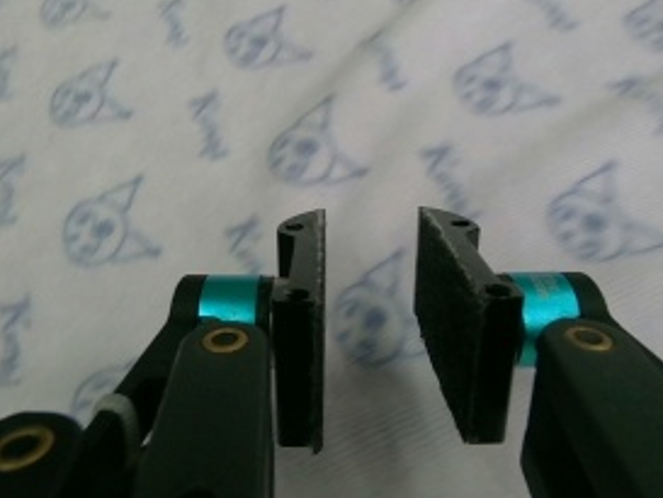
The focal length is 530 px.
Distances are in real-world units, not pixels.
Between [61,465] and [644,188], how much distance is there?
0.456ft

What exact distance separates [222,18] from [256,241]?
0.306ft

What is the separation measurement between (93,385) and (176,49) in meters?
0.114

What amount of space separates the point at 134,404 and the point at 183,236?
0.250ft

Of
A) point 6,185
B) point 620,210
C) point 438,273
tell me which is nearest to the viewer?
point 438,273

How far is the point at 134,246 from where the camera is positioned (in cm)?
13.9

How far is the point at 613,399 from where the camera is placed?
0.059 metres

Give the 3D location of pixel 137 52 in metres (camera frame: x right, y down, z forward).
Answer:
(-0.067, -0.068, 0.177)

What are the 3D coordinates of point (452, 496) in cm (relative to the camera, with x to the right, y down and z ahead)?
(2.4, 4.9, 10.5)

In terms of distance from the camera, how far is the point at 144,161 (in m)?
0.153

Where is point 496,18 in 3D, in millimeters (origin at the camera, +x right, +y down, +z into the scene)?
(53, -74, 169)

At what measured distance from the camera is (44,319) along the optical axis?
0.130 m

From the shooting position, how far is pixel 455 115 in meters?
0.151

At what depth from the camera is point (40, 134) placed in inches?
6.37

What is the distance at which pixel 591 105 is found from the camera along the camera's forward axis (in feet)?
0.487

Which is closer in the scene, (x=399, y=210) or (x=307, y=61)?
(x=399, y=210)

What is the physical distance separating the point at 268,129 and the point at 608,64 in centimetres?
10.2

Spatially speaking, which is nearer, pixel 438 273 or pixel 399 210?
pixel 438 273

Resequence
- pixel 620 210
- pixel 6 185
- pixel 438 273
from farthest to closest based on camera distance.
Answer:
pixel 6 185 → pixel 620 210 → pixel 438 273

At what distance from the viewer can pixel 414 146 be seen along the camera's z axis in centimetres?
14.7

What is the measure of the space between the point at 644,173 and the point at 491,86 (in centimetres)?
4.8

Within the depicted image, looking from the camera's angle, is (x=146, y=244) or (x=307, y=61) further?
(x=307, y=61)

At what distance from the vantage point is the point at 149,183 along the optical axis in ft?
0.488
